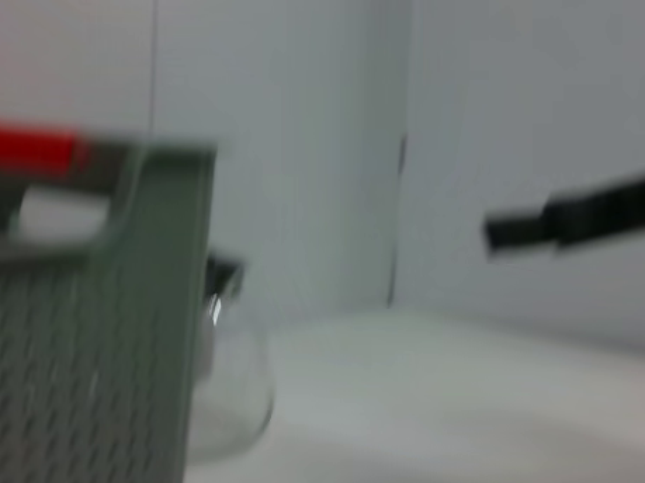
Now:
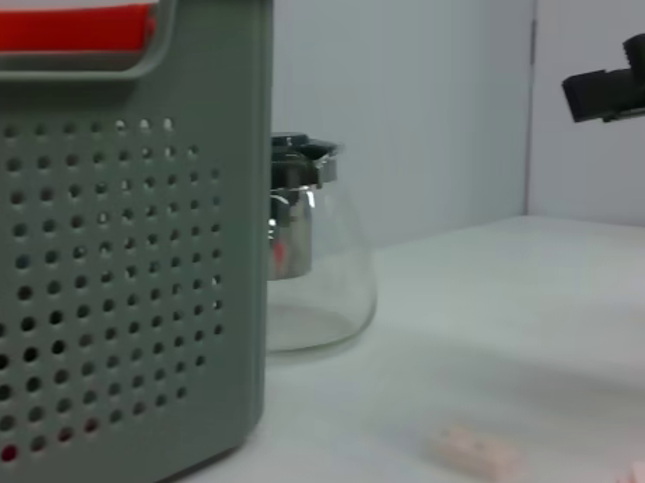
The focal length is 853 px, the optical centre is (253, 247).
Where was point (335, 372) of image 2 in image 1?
[237, 478]
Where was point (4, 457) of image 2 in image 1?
out of view
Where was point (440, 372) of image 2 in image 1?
[334, 480]
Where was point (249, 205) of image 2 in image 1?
[183, 347]
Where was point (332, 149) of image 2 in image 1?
[240, 266]
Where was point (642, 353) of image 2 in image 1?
[509, 463]
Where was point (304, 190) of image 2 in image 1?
[212, 299]
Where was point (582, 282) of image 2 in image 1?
[453, 382]
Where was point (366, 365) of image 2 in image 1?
[265, 470]
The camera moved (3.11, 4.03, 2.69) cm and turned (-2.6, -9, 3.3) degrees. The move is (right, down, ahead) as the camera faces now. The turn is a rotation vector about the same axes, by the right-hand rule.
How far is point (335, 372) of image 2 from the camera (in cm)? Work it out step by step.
In image 1: (237, 478)
Lens distortion: small
Without the rotation = (237, 478) rotated by (2.6, 9, -3.3) degrees = (383, 436)
Parallax in y = 436 − 372 = 64 px
Pixels from centre = 436 − 247 = 189 px
Depth = (focal length × move down − pixels from centre × move ahead) / parallax = (853 × 4.03 − 189 × 2.69) / 64 = (3437.59 − 508.41) / 64 = 2929.18 / 64 = 45.8 cm
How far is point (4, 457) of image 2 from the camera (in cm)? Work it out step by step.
In image 1: out of view, so can't triangulate
Estimated depth ≈ 27.9 cm
